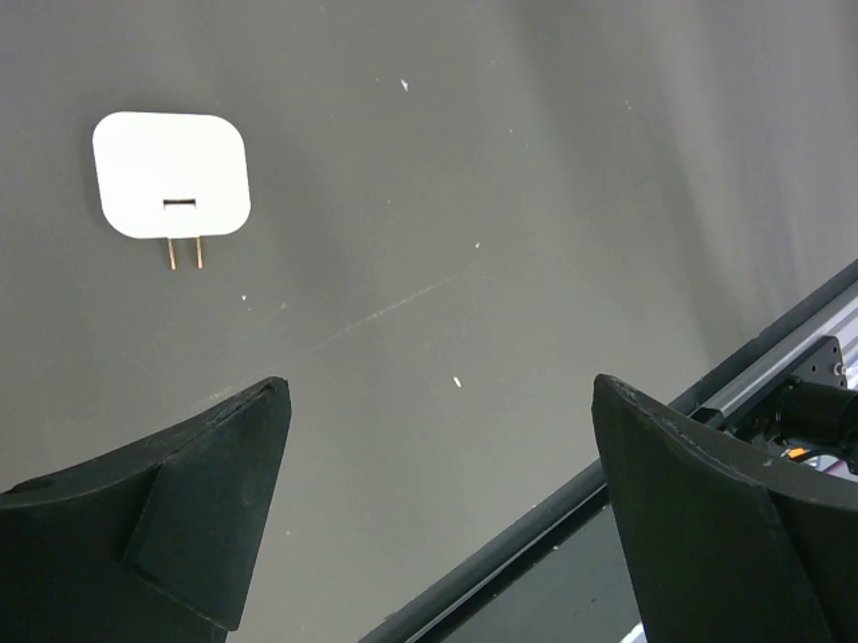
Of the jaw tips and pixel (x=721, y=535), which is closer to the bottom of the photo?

pixel (x=721, y=535)

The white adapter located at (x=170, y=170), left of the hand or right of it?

left

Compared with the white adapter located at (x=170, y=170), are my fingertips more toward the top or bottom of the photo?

bottom

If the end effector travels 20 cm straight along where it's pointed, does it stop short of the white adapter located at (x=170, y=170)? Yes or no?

no

